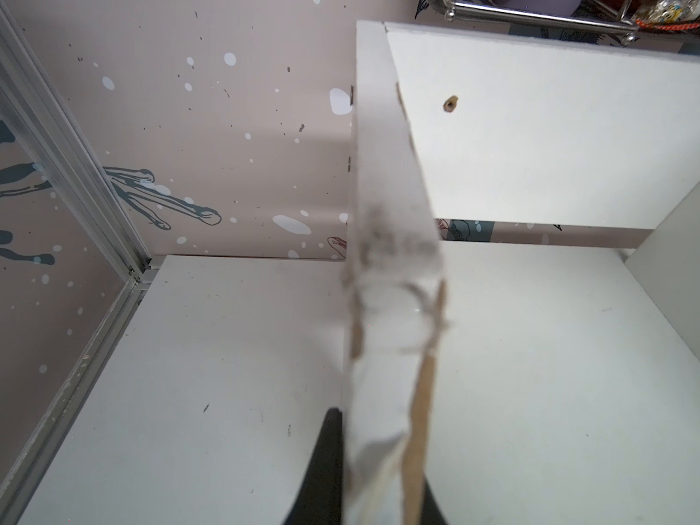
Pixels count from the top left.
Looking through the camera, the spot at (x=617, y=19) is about 7.1 inches away.
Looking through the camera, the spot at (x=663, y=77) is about 4.3 inches away.
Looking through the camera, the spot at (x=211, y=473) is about 12.7 inches away.
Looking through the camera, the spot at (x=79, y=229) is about 17.3 inches away.
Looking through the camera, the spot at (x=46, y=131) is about 14.6 inches away.
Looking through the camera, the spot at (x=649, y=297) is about 6.6 inches away.
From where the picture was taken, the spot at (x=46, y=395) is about 15.8 inches away.
